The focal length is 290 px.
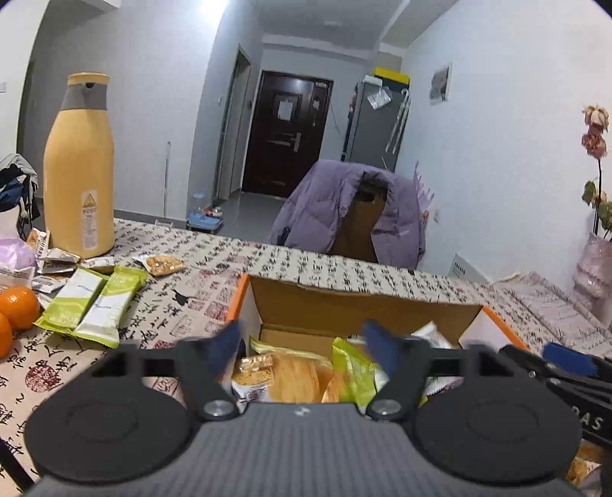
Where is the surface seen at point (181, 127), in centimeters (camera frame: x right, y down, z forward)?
(-110.9, -115.9, 226.1)

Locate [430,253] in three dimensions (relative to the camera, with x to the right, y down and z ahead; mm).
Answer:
(858, -11, 1797)

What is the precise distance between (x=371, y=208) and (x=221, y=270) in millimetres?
801

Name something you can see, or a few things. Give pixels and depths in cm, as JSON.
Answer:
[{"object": "tall yellow bottle", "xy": [78, 168], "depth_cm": 32.1}, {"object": "orange-brown packet", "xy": [283, 376], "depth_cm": 19.9}, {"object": "open cardboard box", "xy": [344, 311], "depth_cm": 33.0}]

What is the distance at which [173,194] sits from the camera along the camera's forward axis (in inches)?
97.94

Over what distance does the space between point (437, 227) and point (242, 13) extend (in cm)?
307.3

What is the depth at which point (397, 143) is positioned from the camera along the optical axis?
8.969 ft

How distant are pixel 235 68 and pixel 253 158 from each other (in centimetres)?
176.5

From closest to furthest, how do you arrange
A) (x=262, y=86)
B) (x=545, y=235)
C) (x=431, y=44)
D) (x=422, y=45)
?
(x=545, y=235)
(x=431, y=44)
(x=422, y=45)
(x=262, y=86)

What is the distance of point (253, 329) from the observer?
28.9 cm

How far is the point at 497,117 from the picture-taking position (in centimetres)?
112.6

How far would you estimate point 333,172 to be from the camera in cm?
109.8

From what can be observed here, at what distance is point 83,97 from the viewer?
0.951ft

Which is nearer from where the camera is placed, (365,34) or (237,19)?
(237,19)

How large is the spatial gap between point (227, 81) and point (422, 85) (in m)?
2.08

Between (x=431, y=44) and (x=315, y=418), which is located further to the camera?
(x=431, y=44)

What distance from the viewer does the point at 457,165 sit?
1563 millimetres

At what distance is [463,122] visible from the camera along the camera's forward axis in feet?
4.90
